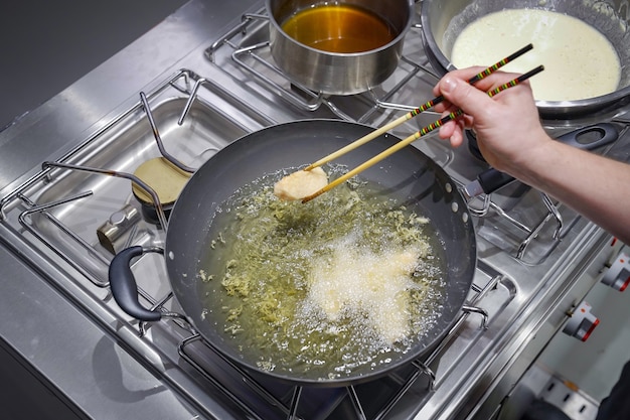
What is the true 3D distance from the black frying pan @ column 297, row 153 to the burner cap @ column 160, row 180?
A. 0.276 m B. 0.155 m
B
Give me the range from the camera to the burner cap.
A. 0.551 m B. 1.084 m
B
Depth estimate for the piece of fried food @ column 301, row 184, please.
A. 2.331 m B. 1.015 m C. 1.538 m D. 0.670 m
B
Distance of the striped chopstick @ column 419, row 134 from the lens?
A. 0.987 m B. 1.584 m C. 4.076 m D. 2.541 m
A
